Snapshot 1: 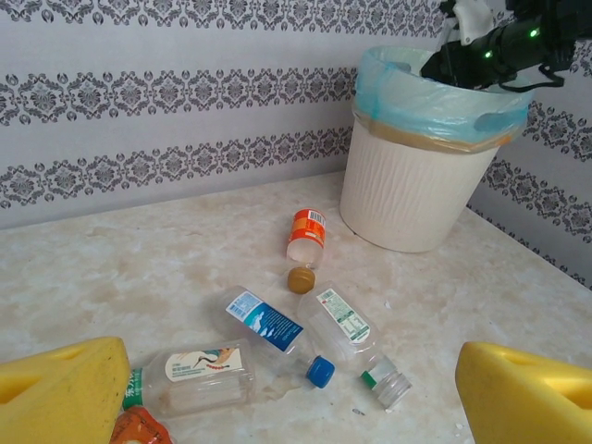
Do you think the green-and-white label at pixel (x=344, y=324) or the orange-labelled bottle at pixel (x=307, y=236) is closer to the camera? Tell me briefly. The green-and-white label is nearer the lens.
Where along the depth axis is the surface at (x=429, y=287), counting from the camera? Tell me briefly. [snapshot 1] It's 0.597 meters away.
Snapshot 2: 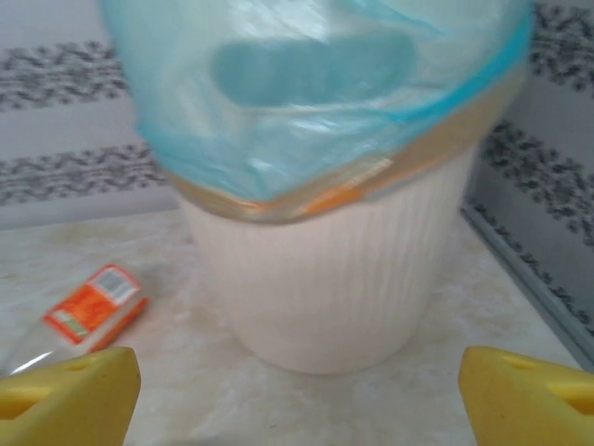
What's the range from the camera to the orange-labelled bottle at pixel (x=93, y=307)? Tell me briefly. It's roughly 0.334 meters from the lens.
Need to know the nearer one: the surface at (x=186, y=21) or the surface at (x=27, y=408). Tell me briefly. I'd say the surface at (x=27, y=408).
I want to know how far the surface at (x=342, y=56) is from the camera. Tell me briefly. Close to 0.139 meters.
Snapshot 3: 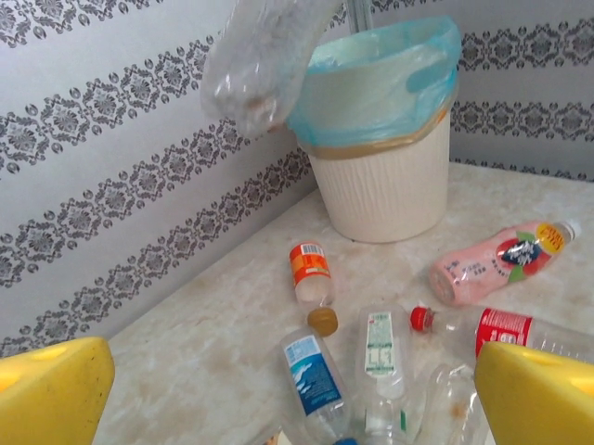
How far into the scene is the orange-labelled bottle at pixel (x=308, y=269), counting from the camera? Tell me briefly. 0.537 meters.
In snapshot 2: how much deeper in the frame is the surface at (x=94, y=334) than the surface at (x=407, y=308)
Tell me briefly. The surface at (x=94, y=334) is farther by 0.046 meters.
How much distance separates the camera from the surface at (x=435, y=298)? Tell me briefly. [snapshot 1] Close to 0.578 meters.
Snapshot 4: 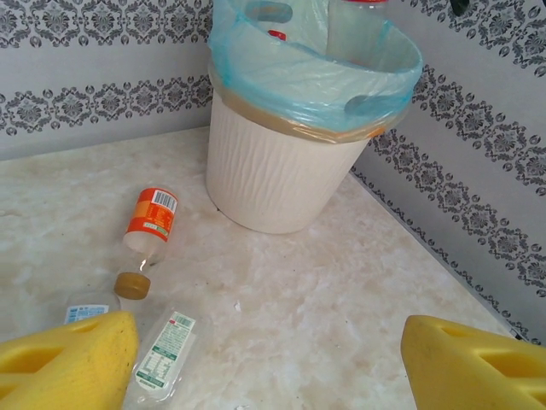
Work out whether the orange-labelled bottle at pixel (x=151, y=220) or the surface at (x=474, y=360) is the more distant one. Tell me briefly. The orange-labelled bottle at pixel (x=151, y=220) sits farther back.
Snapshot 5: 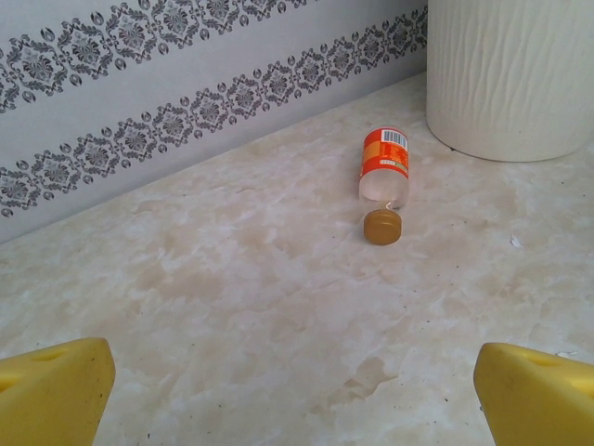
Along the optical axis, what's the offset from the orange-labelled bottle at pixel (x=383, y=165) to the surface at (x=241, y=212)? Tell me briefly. About 0.078 meters.
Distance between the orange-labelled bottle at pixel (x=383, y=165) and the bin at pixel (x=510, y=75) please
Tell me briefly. Best guess: 0.163 meters.
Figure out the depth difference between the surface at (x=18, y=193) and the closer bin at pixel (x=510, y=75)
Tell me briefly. That's about 0.129 meters.
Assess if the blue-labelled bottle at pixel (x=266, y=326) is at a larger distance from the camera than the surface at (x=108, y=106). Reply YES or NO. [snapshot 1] NO
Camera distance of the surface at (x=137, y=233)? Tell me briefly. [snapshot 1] 0.616 meters.
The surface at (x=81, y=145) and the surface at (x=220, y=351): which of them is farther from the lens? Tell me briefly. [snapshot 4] The surface at (x=81, y=145) is deeper.
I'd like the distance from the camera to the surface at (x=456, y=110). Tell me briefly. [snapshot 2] That's 0.169 meters.
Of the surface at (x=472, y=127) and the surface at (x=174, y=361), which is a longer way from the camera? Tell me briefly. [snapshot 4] The surface at (x=472, y=127) is more distant.
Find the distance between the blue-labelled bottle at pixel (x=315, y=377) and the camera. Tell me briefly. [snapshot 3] About 0.393 meters from the camera.
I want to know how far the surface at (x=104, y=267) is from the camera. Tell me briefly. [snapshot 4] It's about 0.445 meters away.
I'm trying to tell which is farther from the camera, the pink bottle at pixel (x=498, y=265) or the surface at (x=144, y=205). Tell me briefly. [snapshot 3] The surface at (x=144, y=205) is farther.
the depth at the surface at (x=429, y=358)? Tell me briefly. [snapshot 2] The surface at (x=429, y=358) sits about 0.327 meters away.
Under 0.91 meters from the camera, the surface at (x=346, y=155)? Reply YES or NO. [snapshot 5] YES
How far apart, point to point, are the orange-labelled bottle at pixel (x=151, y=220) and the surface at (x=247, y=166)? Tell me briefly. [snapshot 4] 0.147 meters
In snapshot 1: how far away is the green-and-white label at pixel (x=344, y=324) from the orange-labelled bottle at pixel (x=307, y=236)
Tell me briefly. approx 0.170 meters
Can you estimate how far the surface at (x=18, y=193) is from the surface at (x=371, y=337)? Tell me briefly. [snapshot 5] Roughly 0.519 meters in a straight line.
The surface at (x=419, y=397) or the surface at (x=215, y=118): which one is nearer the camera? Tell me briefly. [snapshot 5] The surface at (x=419, y=397) is in front.
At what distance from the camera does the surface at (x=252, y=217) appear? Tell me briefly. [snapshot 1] It's about 0.692 meters away.
